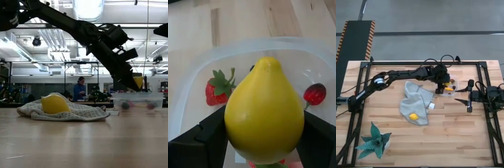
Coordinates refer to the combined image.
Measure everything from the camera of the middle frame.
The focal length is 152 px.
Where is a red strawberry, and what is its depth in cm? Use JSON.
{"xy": [216, 91], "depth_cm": 15.8}
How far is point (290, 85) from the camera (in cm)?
8.3
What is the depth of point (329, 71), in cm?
17.8
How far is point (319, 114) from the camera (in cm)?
16.2
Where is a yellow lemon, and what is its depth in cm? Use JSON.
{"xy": [263, 109], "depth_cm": 7.2}
